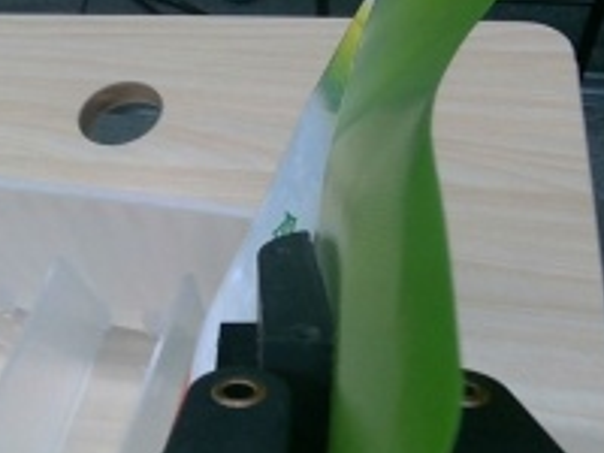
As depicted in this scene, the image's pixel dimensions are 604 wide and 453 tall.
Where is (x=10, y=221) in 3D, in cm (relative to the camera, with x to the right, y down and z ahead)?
(-11.3, -0.2, 24.7)

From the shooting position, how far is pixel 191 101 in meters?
0.38

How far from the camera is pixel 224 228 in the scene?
223mm

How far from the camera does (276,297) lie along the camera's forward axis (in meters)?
0.09

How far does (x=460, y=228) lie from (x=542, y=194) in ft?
0.14

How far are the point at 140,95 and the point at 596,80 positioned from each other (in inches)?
41.48

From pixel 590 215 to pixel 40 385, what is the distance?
0.26m

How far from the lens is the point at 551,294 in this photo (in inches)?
11.75

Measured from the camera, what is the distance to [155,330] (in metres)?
0.29

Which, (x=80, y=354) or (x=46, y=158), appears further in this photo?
(x=46, y=158)

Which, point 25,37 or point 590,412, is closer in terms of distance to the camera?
point 590,412

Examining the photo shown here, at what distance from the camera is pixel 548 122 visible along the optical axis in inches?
13.90

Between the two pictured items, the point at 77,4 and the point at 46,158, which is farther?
the point at 77,4

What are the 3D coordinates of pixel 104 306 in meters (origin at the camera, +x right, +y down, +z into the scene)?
(-0.088, 0.035, 0.283)

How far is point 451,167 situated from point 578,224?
0.214 ft

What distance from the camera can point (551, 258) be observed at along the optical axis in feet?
1.01

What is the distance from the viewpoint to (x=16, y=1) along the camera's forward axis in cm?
152.7

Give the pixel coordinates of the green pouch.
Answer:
(391, 261)
